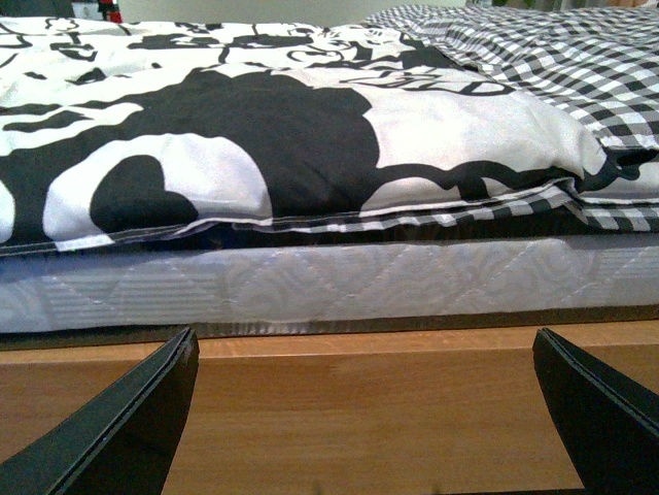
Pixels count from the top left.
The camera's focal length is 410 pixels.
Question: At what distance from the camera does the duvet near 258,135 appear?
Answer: 23.1 centimeters

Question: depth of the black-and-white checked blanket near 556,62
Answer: 39.2 centimeters

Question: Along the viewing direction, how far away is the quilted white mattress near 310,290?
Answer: 24.9 centimeters

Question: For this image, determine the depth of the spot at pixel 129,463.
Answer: 7.2 centimeters

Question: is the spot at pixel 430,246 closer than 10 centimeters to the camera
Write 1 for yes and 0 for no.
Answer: 0

